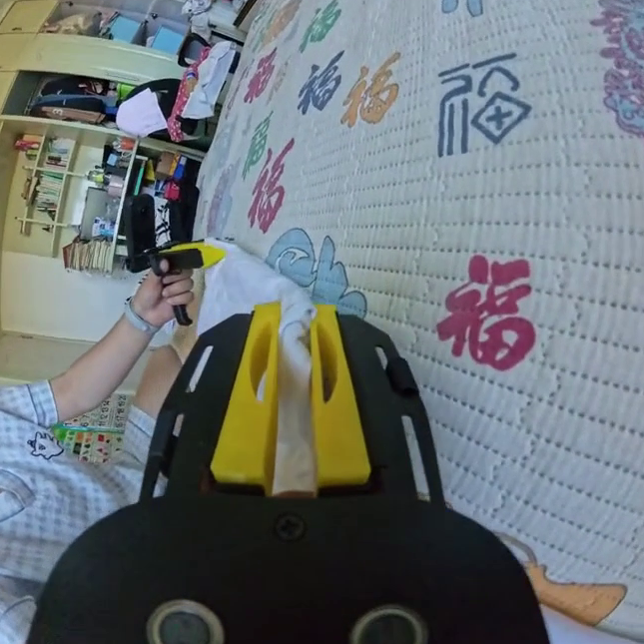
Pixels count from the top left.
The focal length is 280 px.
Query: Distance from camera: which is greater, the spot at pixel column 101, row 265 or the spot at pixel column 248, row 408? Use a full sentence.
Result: The spot at pixel column 101, row 265 is the more distant one.
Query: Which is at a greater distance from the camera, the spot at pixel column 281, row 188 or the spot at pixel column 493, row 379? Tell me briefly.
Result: Looks like the spot at pixel column 281, row 188.
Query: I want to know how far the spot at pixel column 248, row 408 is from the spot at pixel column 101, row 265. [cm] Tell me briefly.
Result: They're about 236.6 cm apart.
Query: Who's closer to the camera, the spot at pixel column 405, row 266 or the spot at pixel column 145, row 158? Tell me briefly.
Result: I'd say the spot at pixel column 405, row 266.
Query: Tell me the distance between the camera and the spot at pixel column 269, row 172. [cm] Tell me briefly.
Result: 28.5 cm, roughly.
